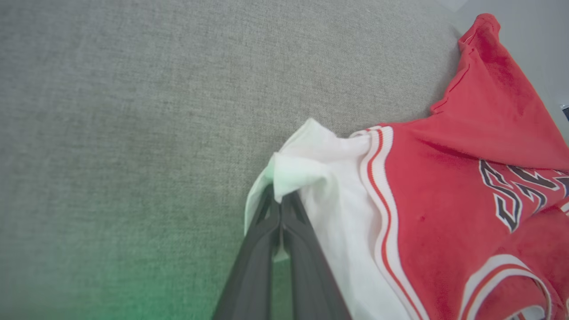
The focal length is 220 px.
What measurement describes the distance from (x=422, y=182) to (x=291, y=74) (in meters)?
0.112

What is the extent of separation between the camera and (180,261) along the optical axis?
9.5 centimetres

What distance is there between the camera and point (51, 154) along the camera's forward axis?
84 mm

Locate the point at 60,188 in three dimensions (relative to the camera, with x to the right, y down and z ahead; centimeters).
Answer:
(-8.9, 1.4, 8.3)

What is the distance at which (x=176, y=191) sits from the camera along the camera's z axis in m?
0.101

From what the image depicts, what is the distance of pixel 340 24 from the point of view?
0.178 meters

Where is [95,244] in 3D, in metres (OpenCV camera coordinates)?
(-0.075, 0.036, 0.085)

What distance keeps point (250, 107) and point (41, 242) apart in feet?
0.348

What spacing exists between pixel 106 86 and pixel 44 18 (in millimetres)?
44

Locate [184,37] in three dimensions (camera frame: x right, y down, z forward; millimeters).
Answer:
(-54, -65, 120)

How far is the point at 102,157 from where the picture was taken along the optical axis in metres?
0.092

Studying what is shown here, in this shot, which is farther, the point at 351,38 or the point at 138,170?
the point at 351,38

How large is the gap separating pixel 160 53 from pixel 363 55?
0.144m

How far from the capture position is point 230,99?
0.400 feet

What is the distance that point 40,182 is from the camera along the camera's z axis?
8.1 centimetres

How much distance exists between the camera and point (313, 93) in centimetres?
14.2

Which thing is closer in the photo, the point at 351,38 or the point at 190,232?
the point at 190,232

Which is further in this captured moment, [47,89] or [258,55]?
[258,55]

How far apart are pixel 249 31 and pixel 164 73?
63mm

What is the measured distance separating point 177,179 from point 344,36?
0.162 metres

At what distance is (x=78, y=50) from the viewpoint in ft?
0.319
